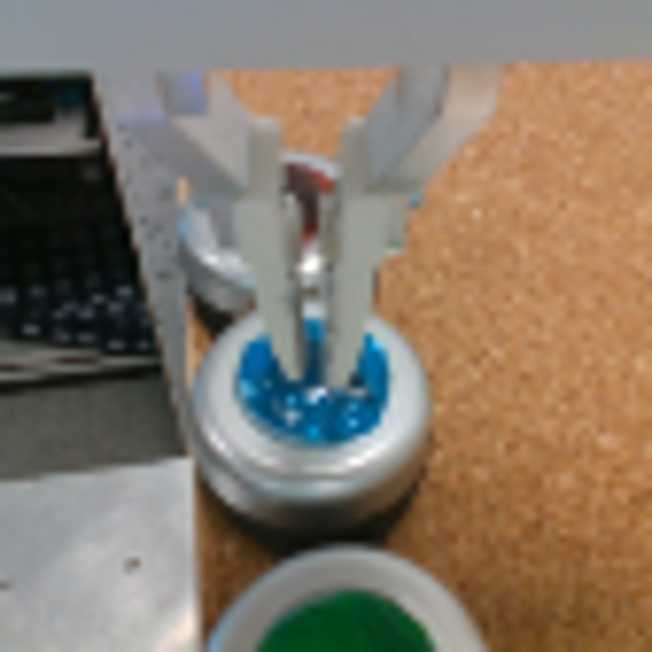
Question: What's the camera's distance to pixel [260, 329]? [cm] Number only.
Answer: 23.7

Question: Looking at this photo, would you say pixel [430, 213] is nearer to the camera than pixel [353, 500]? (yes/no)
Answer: no

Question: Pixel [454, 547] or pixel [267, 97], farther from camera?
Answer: pixel [267, 97]

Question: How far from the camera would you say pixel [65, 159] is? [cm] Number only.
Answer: 163.3

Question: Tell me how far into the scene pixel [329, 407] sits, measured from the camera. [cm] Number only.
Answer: 21.4

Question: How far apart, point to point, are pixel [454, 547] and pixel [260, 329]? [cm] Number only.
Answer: 8.4

